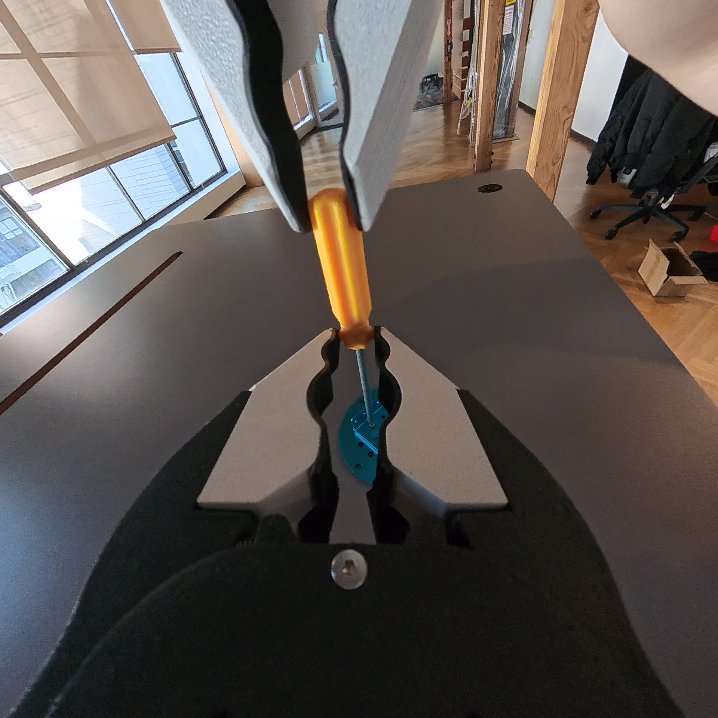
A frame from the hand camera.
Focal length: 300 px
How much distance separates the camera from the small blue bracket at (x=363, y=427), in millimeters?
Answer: I'd say 205 mm.
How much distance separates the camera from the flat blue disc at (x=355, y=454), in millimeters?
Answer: I'd say 194 mm.
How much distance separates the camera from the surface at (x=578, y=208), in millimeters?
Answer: I'd say 2835 mm.
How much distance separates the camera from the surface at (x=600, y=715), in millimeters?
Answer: I'd say 37 mm.
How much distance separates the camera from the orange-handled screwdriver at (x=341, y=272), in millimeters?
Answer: I'd say 116 mm.
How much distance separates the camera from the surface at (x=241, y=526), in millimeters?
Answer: I'd say 60 mm.
